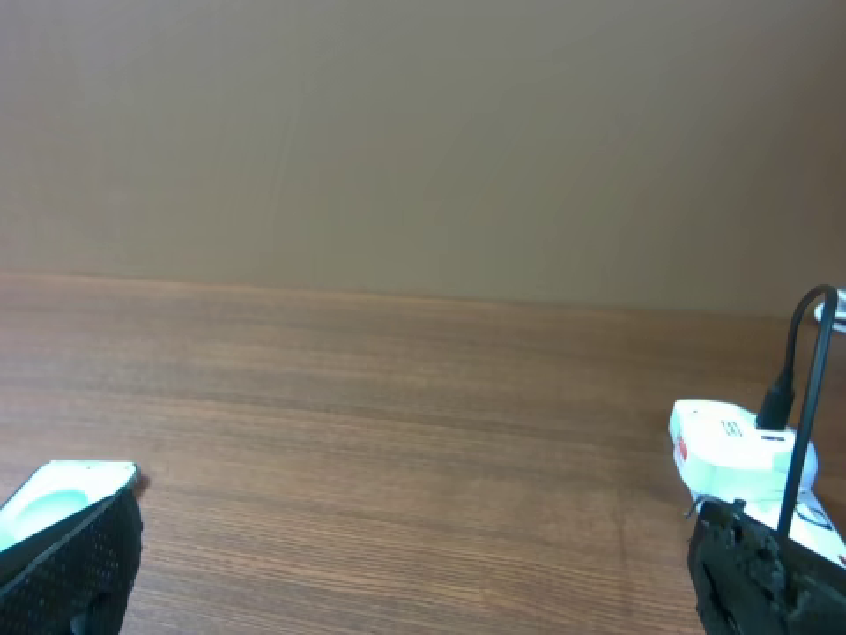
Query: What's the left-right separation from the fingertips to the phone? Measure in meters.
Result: 0.222 meters to the left.
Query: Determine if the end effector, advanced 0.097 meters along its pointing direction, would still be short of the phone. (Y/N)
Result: Y.
